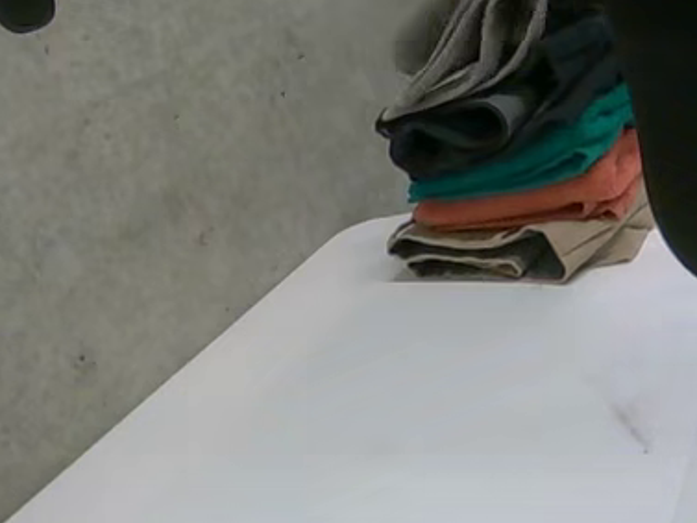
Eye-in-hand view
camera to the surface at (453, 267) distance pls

Roughly 70.9 cm.

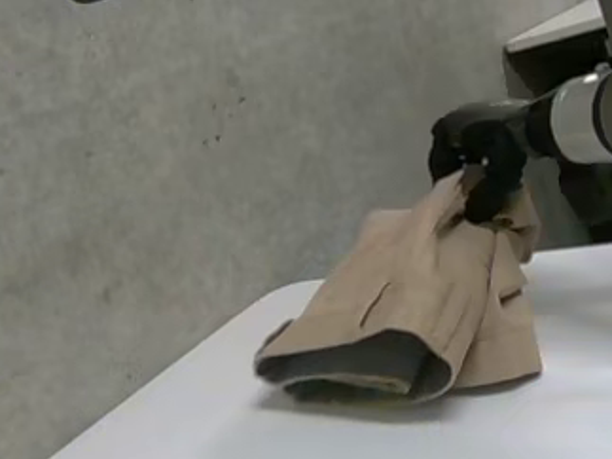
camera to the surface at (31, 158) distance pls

Roughly 75.1 cm.

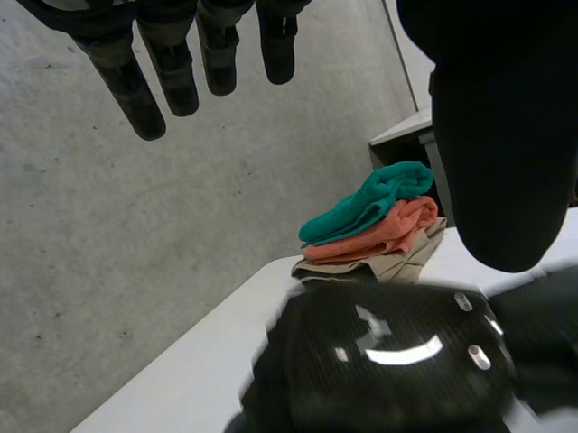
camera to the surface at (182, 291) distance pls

Roughly 75.6 cm.

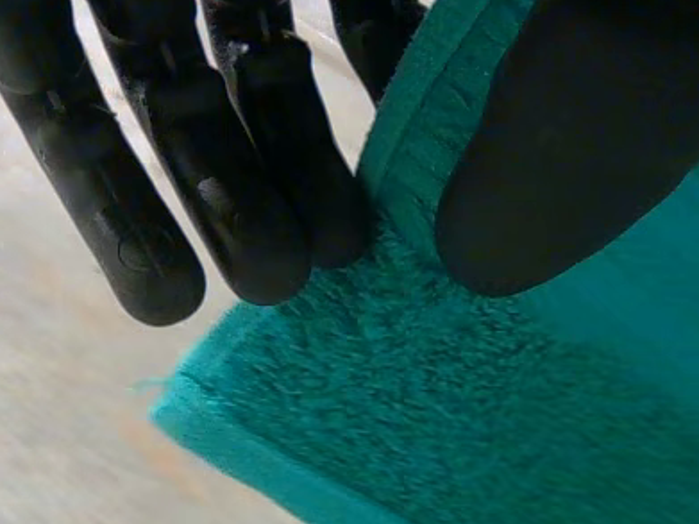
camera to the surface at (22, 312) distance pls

Roughly 59.1 cm.

